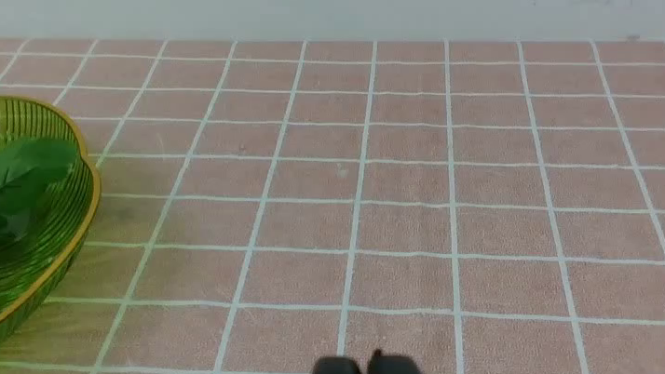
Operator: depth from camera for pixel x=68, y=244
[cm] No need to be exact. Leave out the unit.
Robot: 33
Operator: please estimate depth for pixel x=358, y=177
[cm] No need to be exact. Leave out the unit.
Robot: 44
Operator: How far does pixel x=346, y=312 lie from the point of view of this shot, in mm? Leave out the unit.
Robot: 352
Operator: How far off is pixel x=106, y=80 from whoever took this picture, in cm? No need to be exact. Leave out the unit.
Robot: 54
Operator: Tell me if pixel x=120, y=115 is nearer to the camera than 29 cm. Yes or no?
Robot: No
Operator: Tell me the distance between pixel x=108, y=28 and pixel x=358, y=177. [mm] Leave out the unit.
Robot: 245
